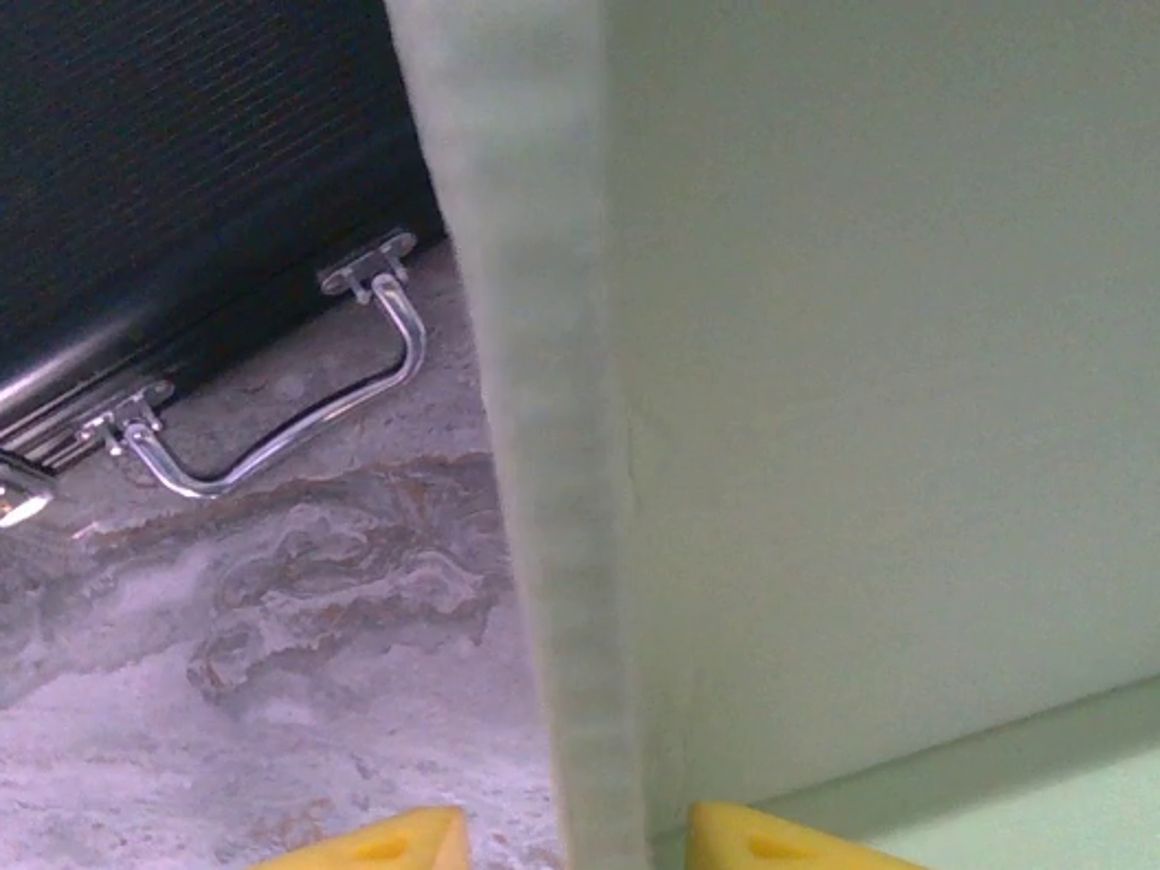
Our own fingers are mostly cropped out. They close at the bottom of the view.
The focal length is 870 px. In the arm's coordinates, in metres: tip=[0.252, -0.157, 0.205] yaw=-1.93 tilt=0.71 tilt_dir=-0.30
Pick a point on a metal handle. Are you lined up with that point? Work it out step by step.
Metal handle: pixel (295, 429)
Going straight down, the gripper lands at: (606, 790)
Offset right in the picture ≈ -0.105 m
Offset up in the picture ≈ 0.121 m
Picture right, in the arm's axes = (cos(yaw), sin(yaw)) = (cos(-1.93), sin(-1.93)) = (-0.352, -0.936)
Picture up, in the arm's axes = (-sin(yaw), cos(yaw)) = (0.936, -0.352)
Move = offset right · picture right + offset up · picture up = -0.105 · (-0.352, -0.936) + 0.121 · (0.936, -0.352) = (0.150, 0.056) m
New position = tip + move = (0.252, -0.157) + (0.150, 0.056) = (0.402, -0.101) m
Distance to move = √(0.150² + 0.056²) = 0.160 m
Lined up (within 0.02 m)? 0.160 ≥ 0.02, so no
